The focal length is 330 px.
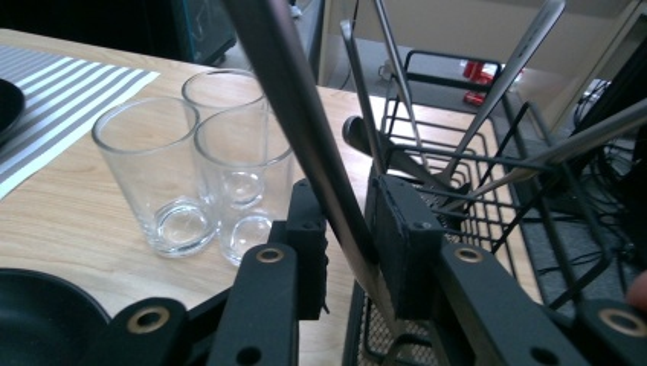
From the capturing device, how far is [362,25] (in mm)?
1463

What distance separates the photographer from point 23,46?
0.501 m

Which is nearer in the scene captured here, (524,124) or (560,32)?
(560,32)

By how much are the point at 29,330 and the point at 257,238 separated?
144 millimetres

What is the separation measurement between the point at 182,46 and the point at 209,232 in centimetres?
146.4

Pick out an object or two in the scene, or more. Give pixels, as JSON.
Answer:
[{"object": "metal utensil handle", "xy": [305, 138]}]

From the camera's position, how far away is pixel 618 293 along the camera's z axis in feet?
3.495

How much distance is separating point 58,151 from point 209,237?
0.208m

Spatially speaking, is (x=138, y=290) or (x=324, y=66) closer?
(x=138, y=290)

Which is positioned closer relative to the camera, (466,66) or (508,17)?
(508,17)

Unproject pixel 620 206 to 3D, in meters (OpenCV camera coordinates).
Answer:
(1.168, 0.094, 1.289)

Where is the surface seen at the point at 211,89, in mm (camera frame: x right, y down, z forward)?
(-88, -74, 263)

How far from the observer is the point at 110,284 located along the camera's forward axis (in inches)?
9.49

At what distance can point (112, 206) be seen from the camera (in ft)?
0.962

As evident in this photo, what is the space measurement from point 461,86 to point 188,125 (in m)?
0.198

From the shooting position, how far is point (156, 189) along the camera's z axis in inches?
8.17

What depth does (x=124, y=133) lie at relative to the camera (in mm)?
220

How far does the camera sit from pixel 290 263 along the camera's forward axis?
0.068 m
